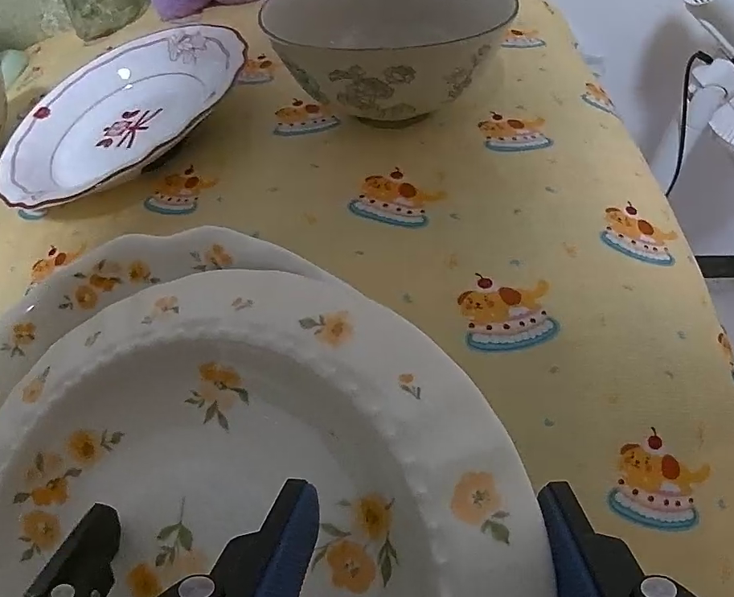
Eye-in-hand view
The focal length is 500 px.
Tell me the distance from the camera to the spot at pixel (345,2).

The camera is 0.253m from the spot at pixel (345,2).

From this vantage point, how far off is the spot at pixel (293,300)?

Depth: 0.139m.

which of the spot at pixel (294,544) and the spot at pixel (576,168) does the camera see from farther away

The spot at pixel (576,168), I'd say.

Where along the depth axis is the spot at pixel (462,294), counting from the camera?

Roughly 0.196m.

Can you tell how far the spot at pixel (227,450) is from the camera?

0.136m or so.

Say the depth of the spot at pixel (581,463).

0.154m from the camera.

